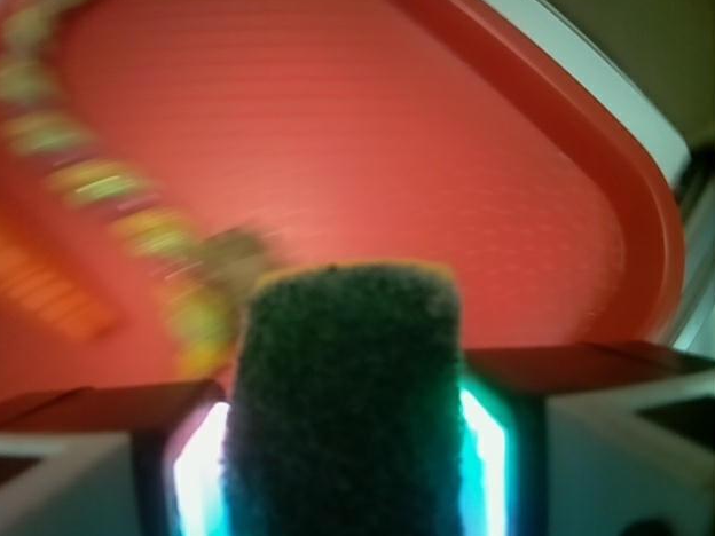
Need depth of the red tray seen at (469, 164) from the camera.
6.4 in from the camera.
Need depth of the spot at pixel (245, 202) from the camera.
5.9 in from the camera.
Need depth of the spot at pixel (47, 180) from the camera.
5.6 in from the camera.
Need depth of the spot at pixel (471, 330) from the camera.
6.0 in from the camera.
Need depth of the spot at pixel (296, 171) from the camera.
6.1 in from the camera.
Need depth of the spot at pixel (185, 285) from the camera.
5.6 in from the camera.
